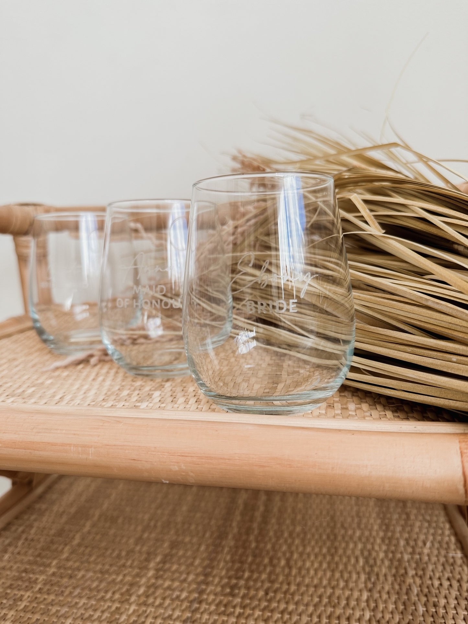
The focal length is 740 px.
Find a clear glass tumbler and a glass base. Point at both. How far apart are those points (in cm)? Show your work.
Clear glass tumbler: pixel (268, 292), depth ≈ 36.0 cm
Glass base: pixel (269, 404), depth ≈ 37.3 cm
Difference across the image ≈ 5.6 cm
Depth difference = 37.3 - 36.0 = 1.3 cm
Distance = sqrt(difference across the image^2 + depth difference^2) = sqrt(5.6^2 + 1.3^2) = 5.7 cm
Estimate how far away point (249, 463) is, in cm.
33.6
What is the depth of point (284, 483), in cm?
33.5
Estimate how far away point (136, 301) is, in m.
0.471
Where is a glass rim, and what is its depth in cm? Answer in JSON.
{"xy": [261, 176], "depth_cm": 35.4}
